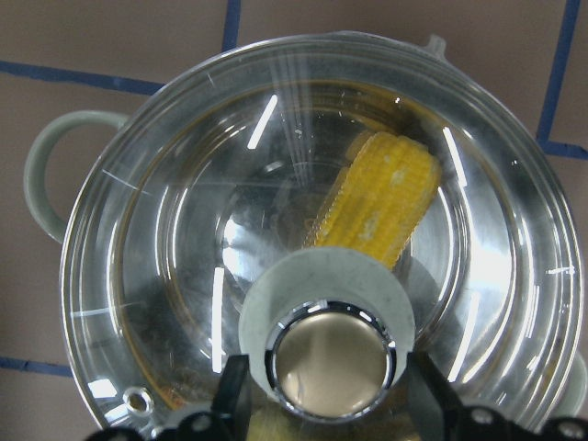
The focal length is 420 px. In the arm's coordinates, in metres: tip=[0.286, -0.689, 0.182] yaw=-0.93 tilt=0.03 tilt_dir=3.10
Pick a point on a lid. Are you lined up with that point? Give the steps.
Lid: pixel (207, 190)
Going straight down, the gripper lands at: (328, 377)
Error right in the image: about -0.067 m
Error up in the image: about 0.067 m
Image right, in the arm's axes = (cos(yaw), sin(yaw)) = (cos(-0.93), sin(-0.93)) = (0.598, -0.802)
Image up, in the arm's axes = (-sin(yaw), cos(yaw)) = (0.802, 0.598)
Move = error right * image right + error up * image up = -0.067 * (0.598, -0.802) + 0.067 * (0.802, 0.598) = (0.014, 0.094) m
Target = tip + move = (0.286, -0.689) + (0.014, 0.094) = (0.300, -0.595) m
Distance to move = sqrt(0.014^2 + 0.094^2) = 0.095 m
Lined up (within 0.02 m)? 0.095 >= 0.02, so no
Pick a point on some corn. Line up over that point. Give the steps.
Corn: pixel (380, 197)
Going straight down, the gripper lands at: (328, 377)
Error right in the image: about 0.034 m
Error up in the image: about 0.062 m
Image right, in the arm's axes = (cos(yaw), sin(yaw)) = (cos(-0.93), sin(-0.93)) = (0.598, -0.802)
Image up, in the arm's axes = (-sin(yaw), cos(yaw)) = (0.802, 0.598)
Move = error right * image right + error up * image up = 0.034 * (0.598, -0.802) + 0.062 * (0.802, 0.598) = (0.070, 0.010) m
Target = tip + move = (0.286, -0.689) + (0.070, 0.010) = (0.356, -0.679) m
Distance to move = sqrt(0.070^2 + 0.010^2) = 0.071 m
Lined up to begin with (within 0.02 m)? 0.071 >= 0.02, so no
